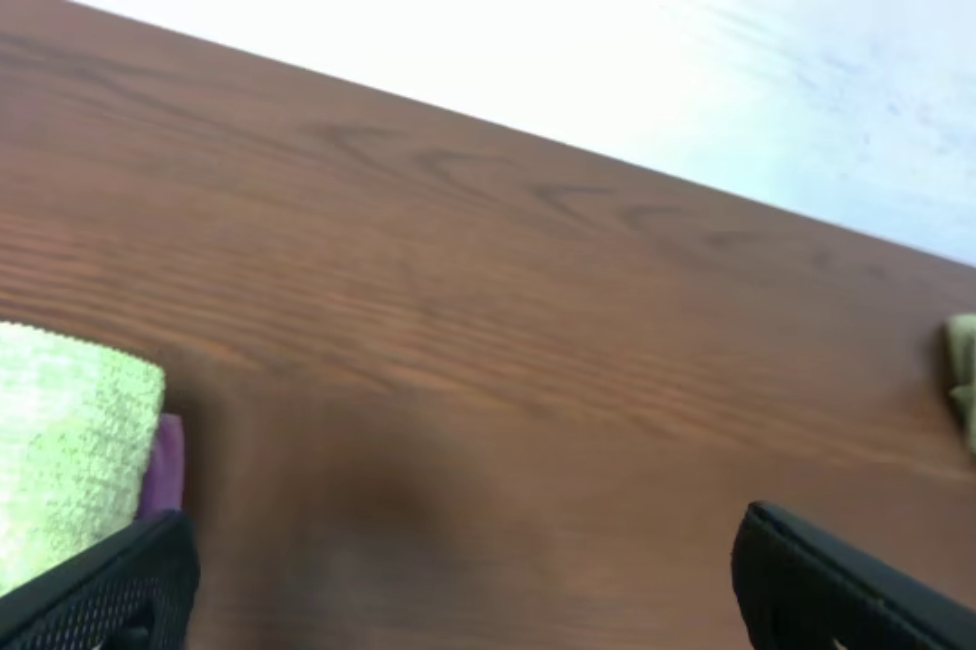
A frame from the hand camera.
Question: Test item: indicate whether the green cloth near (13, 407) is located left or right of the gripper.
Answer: Pretty sure it's left.

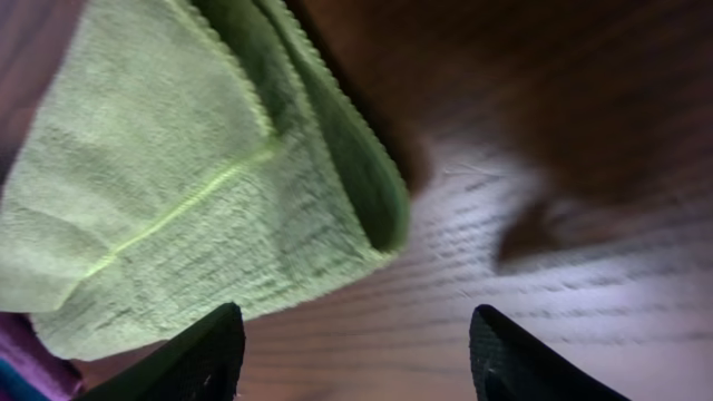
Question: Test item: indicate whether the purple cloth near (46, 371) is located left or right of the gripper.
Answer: Pretty sure it's left.

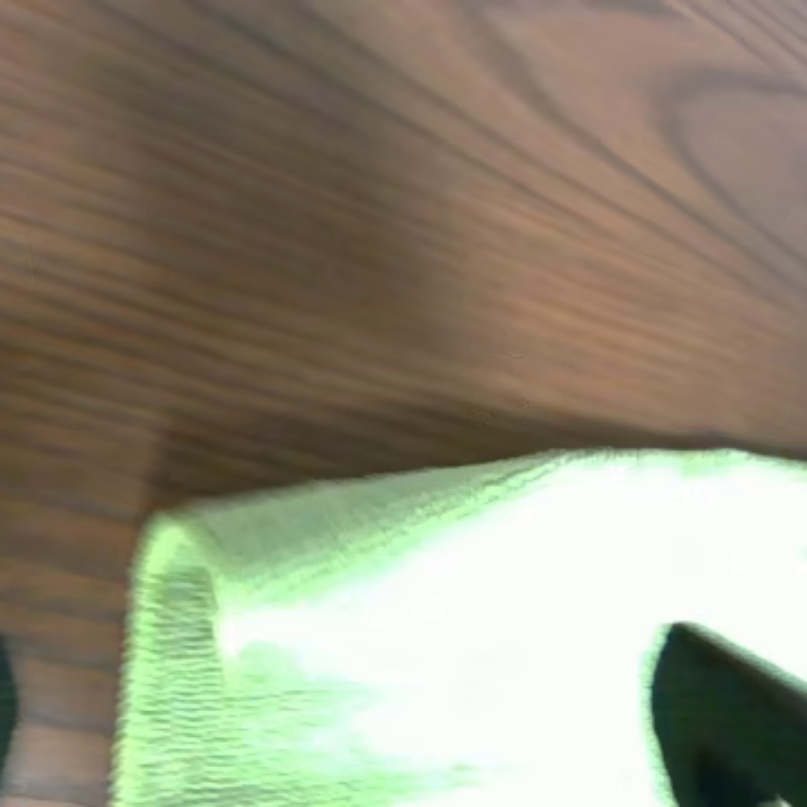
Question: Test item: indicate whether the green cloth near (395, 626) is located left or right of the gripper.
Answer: Pretty sure it's right.

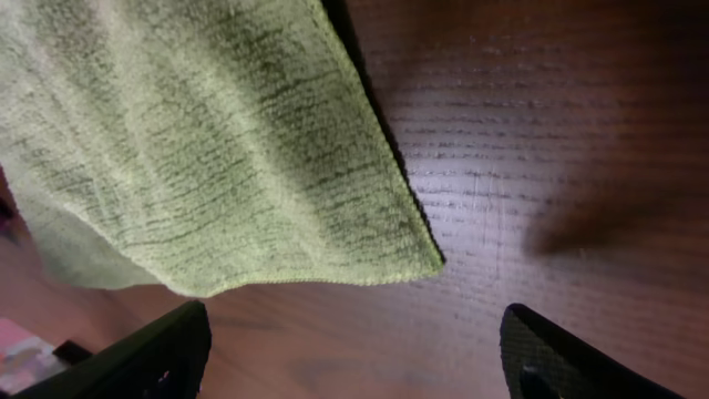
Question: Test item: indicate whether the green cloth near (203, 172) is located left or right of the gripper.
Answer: Pretty sure it's left.

